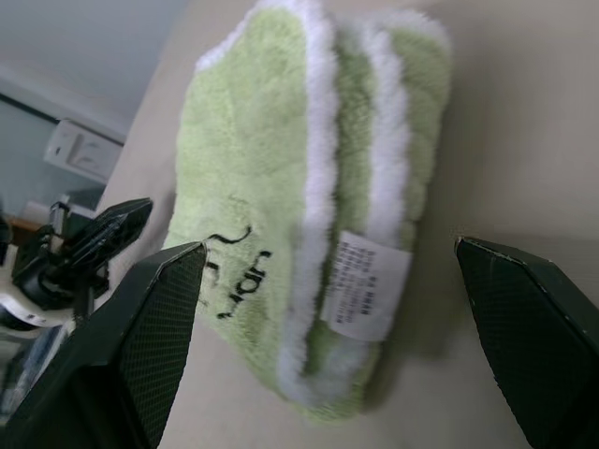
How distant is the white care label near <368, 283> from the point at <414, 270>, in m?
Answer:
0.019 m
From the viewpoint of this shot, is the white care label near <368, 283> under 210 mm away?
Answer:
Yes
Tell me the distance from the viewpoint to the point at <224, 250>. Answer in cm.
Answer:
14.0 cm
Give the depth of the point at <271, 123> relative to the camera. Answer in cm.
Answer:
10.5 cm
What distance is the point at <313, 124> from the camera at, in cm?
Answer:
9.1 cm
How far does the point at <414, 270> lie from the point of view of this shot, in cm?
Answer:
10.4 cm
